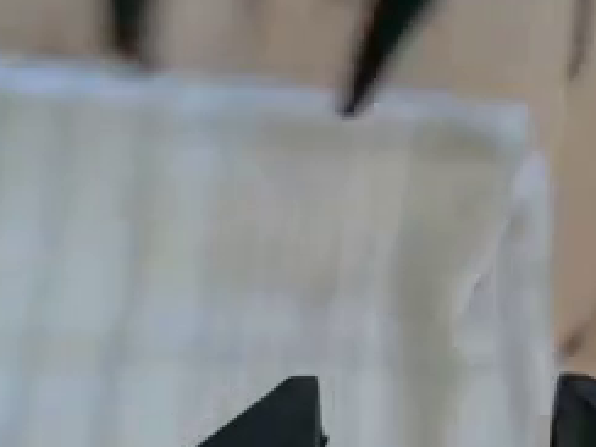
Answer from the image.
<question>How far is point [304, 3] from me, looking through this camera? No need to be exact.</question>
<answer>27 cm</answer>
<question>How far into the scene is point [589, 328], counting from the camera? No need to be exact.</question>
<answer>24 cm</answer>
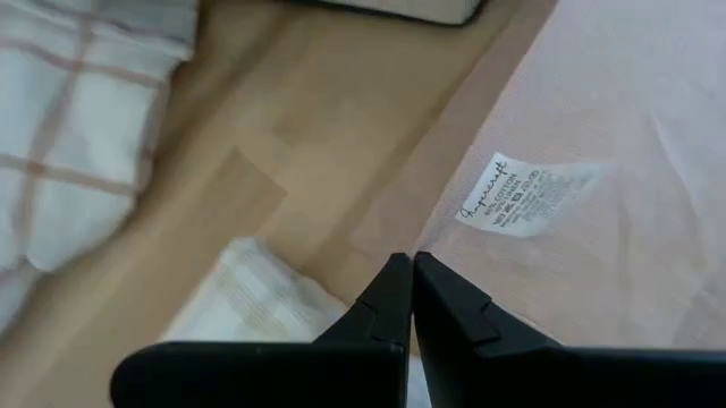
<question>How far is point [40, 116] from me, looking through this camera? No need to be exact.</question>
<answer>17 cm</answer>
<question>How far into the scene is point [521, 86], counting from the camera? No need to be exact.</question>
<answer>16 cm</answer>
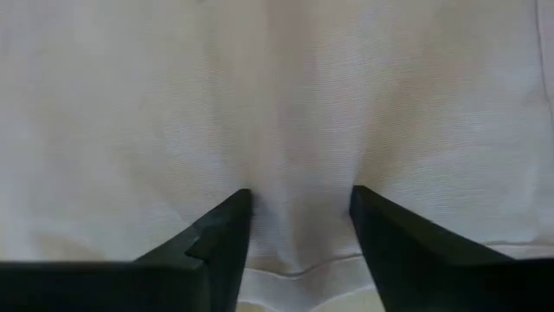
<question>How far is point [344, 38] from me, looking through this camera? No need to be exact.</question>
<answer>9 cm</answer>
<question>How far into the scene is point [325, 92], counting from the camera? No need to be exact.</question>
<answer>9 cm</answer>
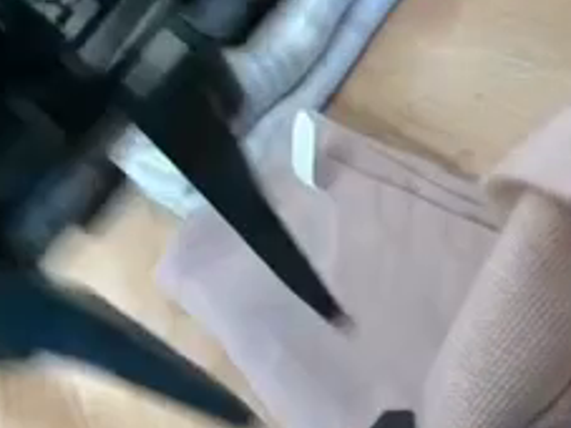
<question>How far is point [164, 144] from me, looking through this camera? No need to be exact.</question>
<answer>21 cm</answer>
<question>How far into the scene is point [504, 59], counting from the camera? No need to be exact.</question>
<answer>35 cm</answer>
